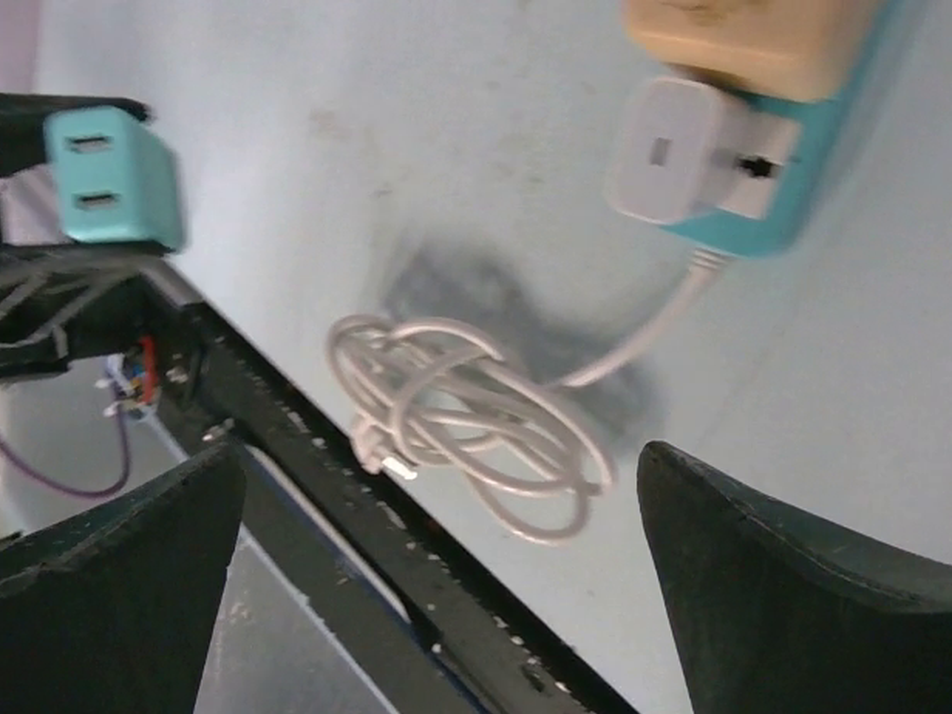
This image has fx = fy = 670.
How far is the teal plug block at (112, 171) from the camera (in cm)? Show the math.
True size ≈ 4.1 cm
Opposite edges: (104, 107), (121, 239)
Size in the image = √((121 - 104)² + (239 - 107)²) = 133 px
Distance = focal length · true size / size in the image = 670 · 4.1 / 133 = 20.7 cm
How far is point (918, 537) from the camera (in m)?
0.24
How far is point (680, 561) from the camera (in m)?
0.12
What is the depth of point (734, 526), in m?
0.10
